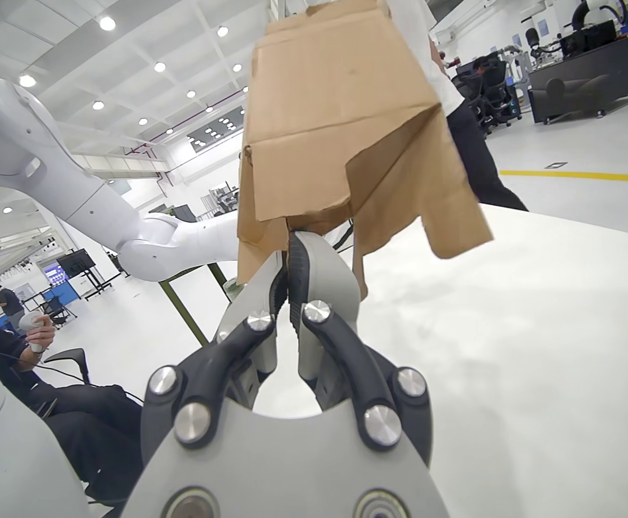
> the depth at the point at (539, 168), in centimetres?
Approximately 217.5 cm.
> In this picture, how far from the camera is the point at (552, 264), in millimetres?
Approximately 335 mm.
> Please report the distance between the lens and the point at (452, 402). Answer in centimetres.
Approximately 25.2 cm.
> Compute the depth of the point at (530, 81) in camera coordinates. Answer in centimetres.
Approximately 308.6 cm.
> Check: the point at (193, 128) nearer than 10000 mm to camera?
Yes.
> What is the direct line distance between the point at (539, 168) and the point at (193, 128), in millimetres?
Approximately 5966 mm.
